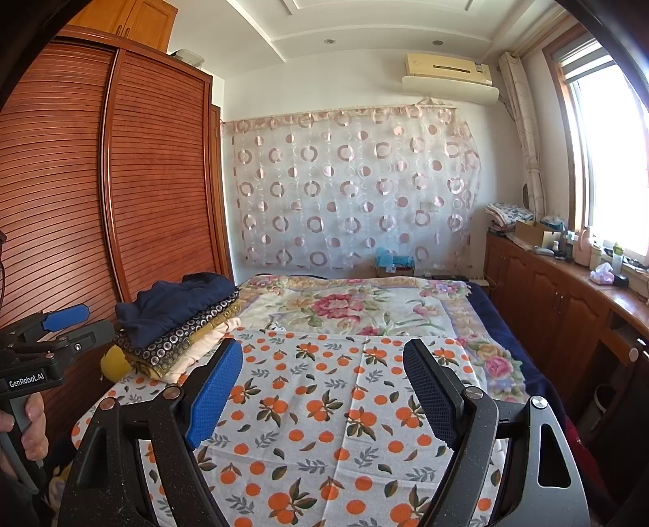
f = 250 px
<question>Which is the closer of the two, the orange-print cloth located at (x=325, y=405) or the stacked clothes located at (x=179, y=320)?</question>
<answer>orange-print cloth</answer>
<question>Need depth of point (x=350, y=224) from the camera. Measure in cm. Roughly is fine.</question>
<answer>220</answer>
<question>Compute the depth difference, point (x=376, y=128) minus point (x=277, y=325). Measure in cm. Roughly is fine.</question>
<answer>77</answer>
<question>What's the distance from my viewpoint to point (x=341, y=331)? Measure in cm. Roughly is fine.</question>
<answer>107</answer>
<question>From the camera's viewpoint, is point (x=278, y=78) closer in than point (x=209, y=410)?</question>
<answer>No</answer>
<question>What's the camera's distance to point (x=252, y=224)? Measure in cm. Roughly is fine.</question>
<answer>237</answer>
